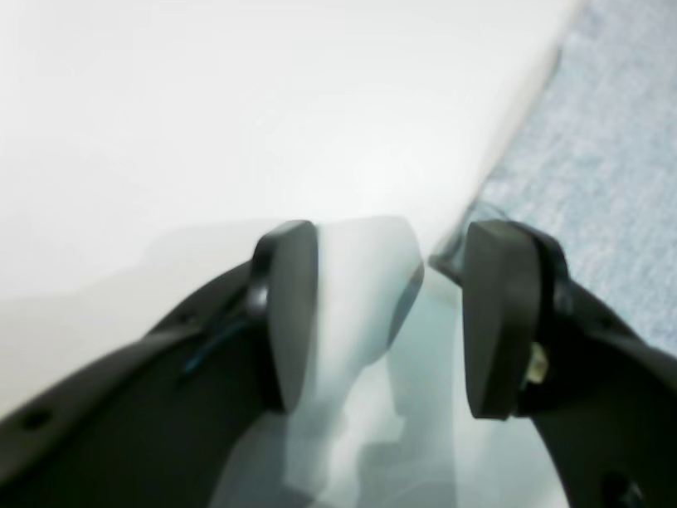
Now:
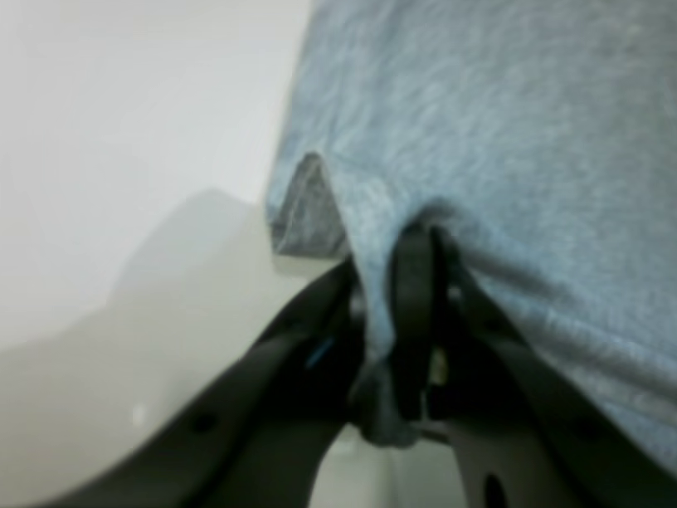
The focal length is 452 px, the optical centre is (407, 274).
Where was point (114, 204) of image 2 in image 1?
[299, 136]
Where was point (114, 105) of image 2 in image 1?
[327, 24]
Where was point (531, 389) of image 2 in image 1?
on the gripper
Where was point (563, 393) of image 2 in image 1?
on the gripper
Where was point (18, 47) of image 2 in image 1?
out of view
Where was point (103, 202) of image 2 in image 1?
[289, 130]
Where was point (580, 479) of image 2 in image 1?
on the gripper
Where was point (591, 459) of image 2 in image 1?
on the gripper
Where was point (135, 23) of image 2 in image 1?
out of view
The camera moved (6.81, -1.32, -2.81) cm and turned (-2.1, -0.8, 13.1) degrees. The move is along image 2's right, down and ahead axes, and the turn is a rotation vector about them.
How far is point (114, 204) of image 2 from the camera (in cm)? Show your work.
Same point in image 1: (299, 136)
Lens distortion: small
With the camera's turn undone = (299, 136) rotated by (2.1, 0.8, -13.1) degrees = (274, 146)
Shift in x = 274 - 114 = 160 px
Pixels from centre = 274 - 407 = -133 px
Depth = (focal length * move right - pixels from centre * move ahead) / shift = (452 * 6.81 - (-133) * (-2.81)) / 160 = (3078.12 - 373.73) / 160 = 2704.39 / 160 = 16.9 cm
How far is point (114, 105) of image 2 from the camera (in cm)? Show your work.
Same point in image 1: (327, 24)
Lens distortion: small
With the camera's turn undone = (327, 24) rotated by (2.1, 0.8, -13.1) degrees = (275, 28)
Shift in x = 275 - 114 = 161 px
Pixels from centre = 275 - 407 = -132 px
Depth = (focal length * move right - pixels from centre * move ahead) / shift = (452 * 6.81 - (-132) * (-2.81)) / 161 = (3078.12 - 370.92) / 161 = 2707.2 / 161 = 16.8 cm
